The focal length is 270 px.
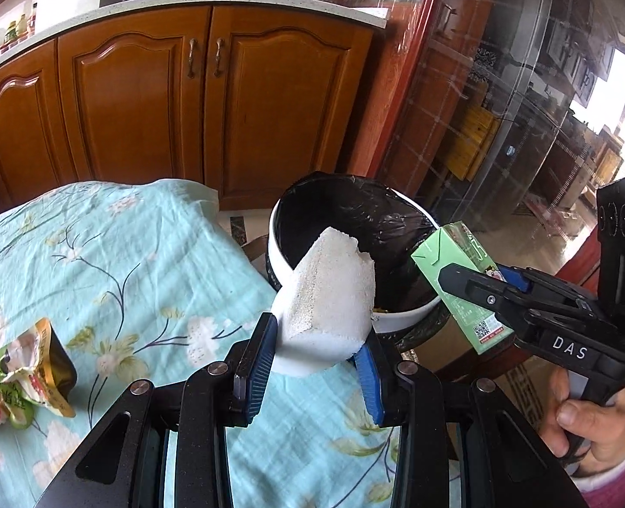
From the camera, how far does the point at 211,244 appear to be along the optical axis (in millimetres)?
257

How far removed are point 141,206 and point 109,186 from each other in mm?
188

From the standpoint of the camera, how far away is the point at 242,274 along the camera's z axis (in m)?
0.240

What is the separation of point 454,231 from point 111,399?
274 millimetres

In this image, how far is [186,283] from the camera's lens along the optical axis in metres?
0.223

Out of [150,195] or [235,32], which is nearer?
[150,195]

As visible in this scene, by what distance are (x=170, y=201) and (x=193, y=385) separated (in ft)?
0.916

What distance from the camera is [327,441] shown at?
6.16 inches

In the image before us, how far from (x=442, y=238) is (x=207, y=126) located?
2.429 feet

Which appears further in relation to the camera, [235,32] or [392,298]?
[235,32]

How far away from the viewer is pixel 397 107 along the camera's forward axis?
0.625m

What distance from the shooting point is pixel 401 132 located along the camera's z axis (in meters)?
0.653

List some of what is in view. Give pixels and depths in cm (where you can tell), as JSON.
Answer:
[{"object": "green snack wrapper", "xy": [29, 369]}, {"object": "white trash bin", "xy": [404, 312]}, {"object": "glass partition", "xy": [519, 117]}, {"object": "white foam block", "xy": [330, 295], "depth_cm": 9.4}, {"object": "carton", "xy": [467, 315], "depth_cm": 14.3}, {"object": "teal flowered cloth", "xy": [120, 269], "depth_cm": 21.5}]

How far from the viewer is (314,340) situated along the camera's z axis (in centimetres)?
8.8

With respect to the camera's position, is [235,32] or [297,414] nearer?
[297,414]

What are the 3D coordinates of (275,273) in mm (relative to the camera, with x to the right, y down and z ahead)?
(-35, 19, 250)

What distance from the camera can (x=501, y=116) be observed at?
0.790 m

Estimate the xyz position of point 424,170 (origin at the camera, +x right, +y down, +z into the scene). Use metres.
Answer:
(0.272, -0.202, 0.590)
